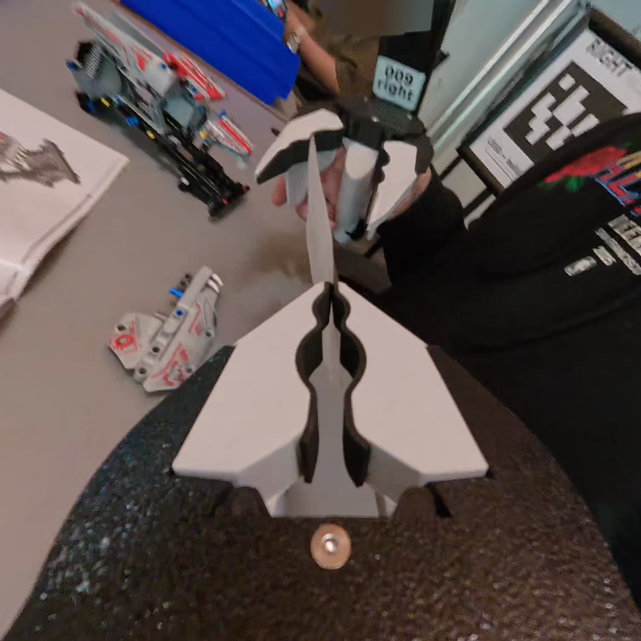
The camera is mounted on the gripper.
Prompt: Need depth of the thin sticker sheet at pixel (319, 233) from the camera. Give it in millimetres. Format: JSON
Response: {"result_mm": 145}

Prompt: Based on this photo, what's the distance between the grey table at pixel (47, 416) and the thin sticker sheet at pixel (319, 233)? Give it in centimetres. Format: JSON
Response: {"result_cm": 16.4}

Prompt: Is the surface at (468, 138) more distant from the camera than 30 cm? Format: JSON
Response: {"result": true}

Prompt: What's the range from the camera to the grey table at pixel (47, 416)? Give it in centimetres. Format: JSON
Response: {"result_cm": 17.2}

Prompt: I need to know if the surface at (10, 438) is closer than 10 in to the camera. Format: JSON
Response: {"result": true}

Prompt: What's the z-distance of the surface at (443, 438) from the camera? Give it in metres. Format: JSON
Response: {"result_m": 0.070}

